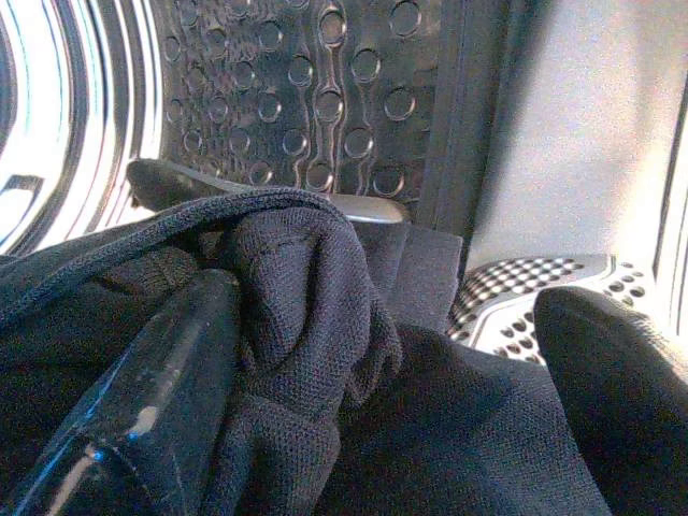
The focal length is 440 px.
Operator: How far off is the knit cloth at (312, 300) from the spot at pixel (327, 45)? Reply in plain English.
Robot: Looks like 0.233 metres.
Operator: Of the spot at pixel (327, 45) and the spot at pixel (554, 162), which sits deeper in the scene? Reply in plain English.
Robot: That would be the spot at pixel (327, 45).
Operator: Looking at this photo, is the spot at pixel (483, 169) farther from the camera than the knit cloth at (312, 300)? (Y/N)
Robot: Y.
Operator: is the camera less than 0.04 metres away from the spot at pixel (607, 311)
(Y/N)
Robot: N.
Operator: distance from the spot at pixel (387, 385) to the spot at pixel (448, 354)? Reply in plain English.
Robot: My estimate is 0.015 metres.
